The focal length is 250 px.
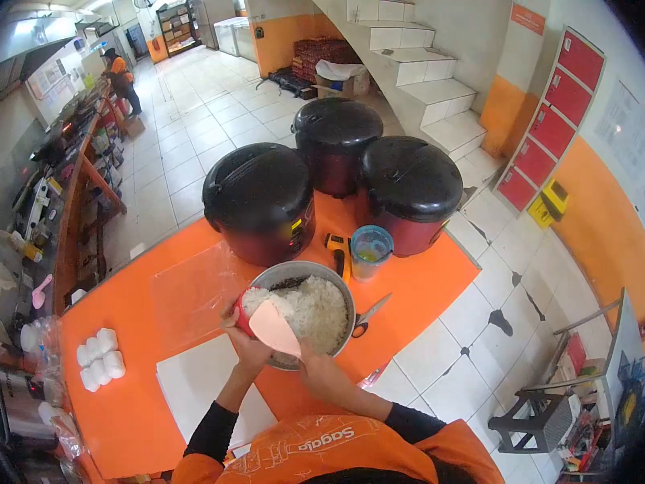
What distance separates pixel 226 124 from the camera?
237.1cm

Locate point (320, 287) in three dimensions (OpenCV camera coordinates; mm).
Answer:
(-5, 104, 561)

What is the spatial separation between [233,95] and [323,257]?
296.4cm

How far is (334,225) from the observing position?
73.5 cm

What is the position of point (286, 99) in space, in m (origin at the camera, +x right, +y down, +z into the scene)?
(-0.399, -1.686, 2.566)

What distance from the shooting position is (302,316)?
1.791ft

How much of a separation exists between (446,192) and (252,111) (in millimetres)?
2570

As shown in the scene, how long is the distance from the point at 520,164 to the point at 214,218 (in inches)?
89.10

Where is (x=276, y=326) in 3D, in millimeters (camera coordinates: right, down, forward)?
(-75, 138, 385)

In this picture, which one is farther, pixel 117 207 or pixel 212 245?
pixel 117 207

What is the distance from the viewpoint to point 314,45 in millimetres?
2248

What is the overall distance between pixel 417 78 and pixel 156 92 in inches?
158.08

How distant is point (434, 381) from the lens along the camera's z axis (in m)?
1.202

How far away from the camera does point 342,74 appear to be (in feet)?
7.265

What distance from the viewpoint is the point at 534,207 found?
160.2 cm

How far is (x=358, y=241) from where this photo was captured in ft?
1.779

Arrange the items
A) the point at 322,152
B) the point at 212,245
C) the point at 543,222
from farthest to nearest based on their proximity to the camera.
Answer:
the point at 543,222
the point at 212,245
the point at 322,152

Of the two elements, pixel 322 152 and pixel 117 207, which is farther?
pixel 117 207

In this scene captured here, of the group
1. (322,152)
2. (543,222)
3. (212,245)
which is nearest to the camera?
(322,152)

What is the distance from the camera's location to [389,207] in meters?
0.551

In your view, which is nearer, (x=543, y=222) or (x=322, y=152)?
(x=322, y=152)

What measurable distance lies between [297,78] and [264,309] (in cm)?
299.1

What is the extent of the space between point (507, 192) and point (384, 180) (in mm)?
1925
